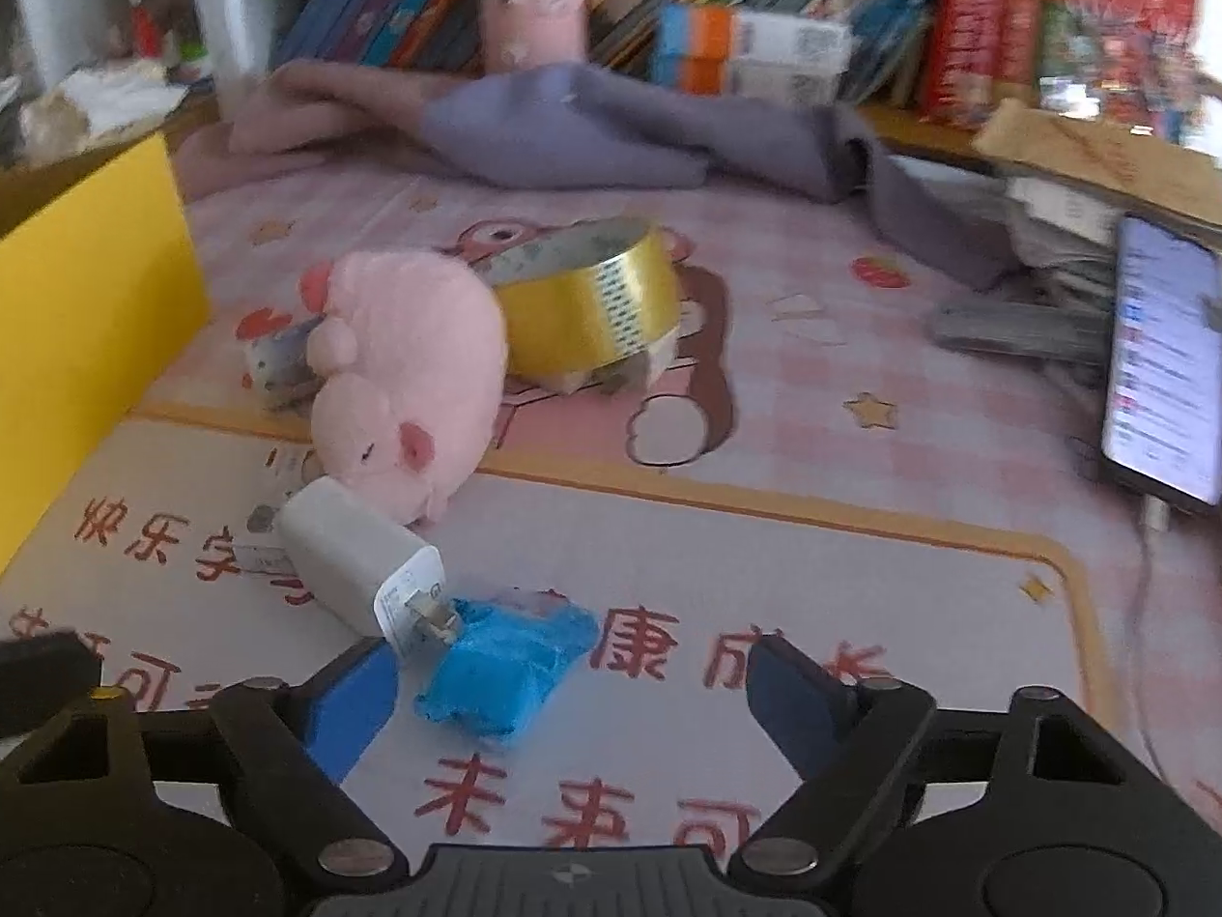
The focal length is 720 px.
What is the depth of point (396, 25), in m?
0.576
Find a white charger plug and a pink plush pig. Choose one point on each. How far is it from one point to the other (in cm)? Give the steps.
White charger plug: at (355, 573), depth ≈ 20.4 cm
Pink plush pig: at (404, 375), depth ≈ 24.1 cm
Difference in the image plane ≈ 6.3 cm
Depth difference = 24.1 - 20.4 = 3.7 cm
Straight-line distance = sqrt(difference in the image plane^2 + depth difference^2) = sqrt(6.3^2 + 3.7^2) = 7.3 cm
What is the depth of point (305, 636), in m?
0.234
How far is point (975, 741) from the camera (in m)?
0.076
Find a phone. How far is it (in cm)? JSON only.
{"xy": [1167, 370], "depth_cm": 25.7}
